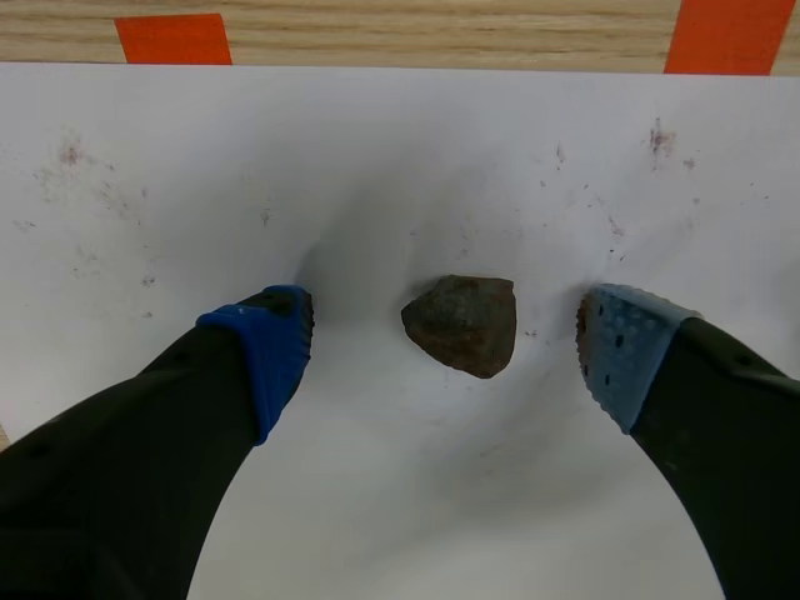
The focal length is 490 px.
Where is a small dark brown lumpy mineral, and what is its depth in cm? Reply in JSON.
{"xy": [461, 325], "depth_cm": 9.8}
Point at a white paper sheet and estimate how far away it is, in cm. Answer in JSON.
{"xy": [375, 151], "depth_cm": 10.1}
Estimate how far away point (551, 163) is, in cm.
10.2
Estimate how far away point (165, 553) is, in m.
0.078
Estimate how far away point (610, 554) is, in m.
0.165
